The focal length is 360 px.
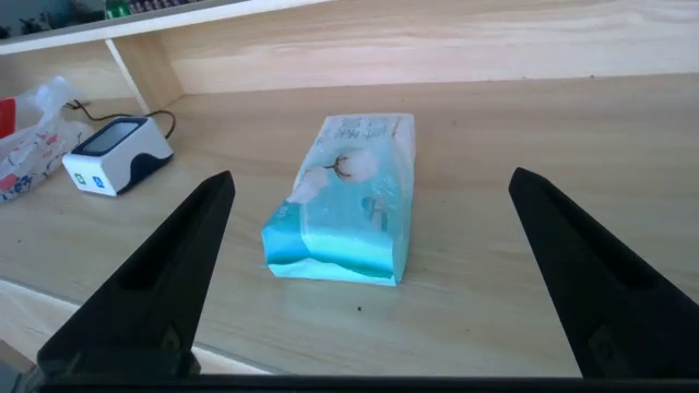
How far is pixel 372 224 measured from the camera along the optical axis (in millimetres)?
267

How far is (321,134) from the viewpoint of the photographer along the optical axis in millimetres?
379

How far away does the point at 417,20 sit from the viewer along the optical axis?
533 millimetres

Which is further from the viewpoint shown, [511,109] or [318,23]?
[318,23]

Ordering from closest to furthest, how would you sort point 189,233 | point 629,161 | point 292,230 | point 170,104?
point 189,233
point 292,230
point 629,161
point 170,104

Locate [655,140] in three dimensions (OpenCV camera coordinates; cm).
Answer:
(32.6, -6.2, 38.1)

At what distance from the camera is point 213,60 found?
2.399 ft

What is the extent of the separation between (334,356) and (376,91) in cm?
46.5

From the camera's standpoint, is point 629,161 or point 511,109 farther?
point 511,109

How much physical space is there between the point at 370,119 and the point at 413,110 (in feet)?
0.54

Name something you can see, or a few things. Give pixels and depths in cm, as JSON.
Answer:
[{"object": "pack", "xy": [348, 202], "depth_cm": 28.7}]

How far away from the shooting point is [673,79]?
464mm

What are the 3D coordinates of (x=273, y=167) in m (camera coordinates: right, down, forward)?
(-0.103, -0.040, 0.479)

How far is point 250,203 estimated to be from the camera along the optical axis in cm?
42.4

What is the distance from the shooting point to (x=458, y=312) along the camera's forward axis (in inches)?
10.26

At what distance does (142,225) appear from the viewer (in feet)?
1.41

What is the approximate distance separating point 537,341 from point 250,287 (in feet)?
0.75

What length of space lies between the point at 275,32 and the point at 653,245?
610 mm
